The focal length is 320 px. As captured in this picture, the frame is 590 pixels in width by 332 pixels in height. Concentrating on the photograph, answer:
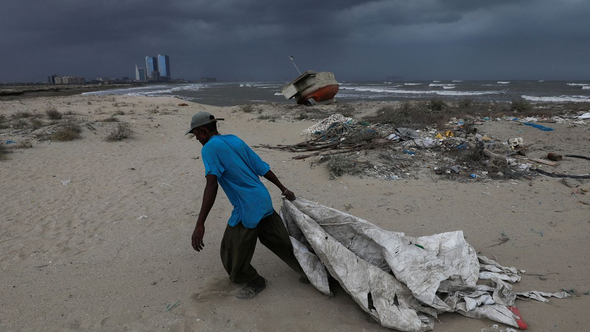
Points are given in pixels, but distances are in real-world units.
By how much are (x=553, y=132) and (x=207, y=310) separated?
9.21 metres

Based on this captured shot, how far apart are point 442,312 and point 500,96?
27.7 metres

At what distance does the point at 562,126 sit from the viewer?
8560mm

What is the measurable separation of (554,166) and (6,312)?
7.56 metres

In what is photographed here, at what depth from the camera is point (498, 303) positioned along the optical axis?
7.43 feet

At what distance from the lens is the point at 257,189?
2345 mm

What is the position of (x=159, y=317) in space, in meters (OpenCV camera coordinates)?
(-1.00, 1.12, 2.36)

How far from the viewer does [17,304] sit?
2.51 meters

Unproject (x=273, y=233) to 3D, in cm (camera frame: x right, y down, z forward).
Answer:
(-17, 53, 249)

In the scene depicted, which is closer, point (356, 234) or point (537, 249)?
point (356, 234)

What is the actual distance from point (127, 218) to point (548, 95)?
30.3m

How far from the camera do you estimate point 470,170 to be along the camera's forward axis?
551 cm

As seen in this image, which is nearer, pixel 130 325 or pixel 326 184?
pixel 130 325

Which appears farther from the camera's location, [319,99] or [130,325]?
[319,99]

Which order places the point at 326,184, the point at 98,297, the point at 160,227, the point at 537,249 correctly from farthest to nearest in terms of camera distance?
the point at 326,184 → the point at 160,227 → the point at 537,249 → the point at 98,297

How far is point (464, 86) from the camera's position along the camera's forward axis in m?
39.9

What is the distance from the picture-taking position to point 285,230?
250 cm

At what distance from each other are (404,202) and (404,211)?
10.8 inches

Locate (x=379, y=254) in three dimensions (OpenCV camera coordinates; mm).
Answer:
(654, 684, 2440)

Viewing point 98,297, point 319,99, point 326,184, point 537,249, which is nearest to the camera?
point 98,297

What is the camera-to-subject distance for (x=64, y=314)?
2.40 m

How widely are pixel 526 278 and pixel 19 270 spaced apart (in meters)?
4.53

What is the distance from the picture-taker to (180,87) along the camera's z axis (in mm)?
58942
